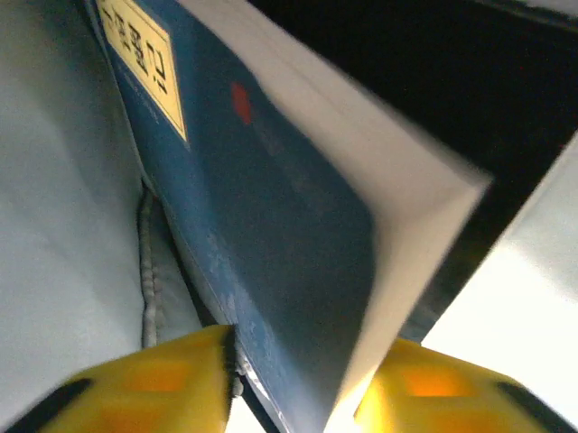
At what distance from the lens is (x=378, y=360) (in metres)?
0.068

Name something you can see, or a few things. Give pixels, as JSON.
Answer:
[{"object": "blue book", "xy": [272, 207]}]

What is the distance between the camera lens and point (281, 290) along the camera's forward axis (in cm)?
8.0

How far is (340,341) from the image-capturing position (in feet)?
0.213

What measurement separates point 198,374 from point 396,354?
1.59 inches

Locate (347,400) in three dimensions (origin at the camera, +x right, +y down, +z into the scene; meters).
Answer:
(0.013, 0.041, 0.077)

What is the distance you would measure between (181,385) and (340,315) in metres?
0.032

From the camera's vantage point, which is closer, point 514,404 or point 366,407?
point 514,404

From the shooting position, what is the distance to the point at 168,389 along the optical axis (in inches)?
2.85

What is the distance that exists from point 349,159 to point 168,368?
0.056 m

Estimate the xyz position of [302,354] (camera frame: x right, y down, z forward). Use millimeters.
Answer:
(4, 33, 83)

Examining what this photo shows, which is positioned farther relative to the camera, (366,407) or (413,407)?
(366,407)

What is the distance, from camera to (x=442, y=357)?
0.239 feet

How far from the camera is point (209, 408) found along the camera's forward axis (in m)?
0.070

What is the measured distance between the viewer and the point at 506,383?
0.063 meters

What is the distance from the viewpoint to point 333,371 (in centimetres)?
7.2
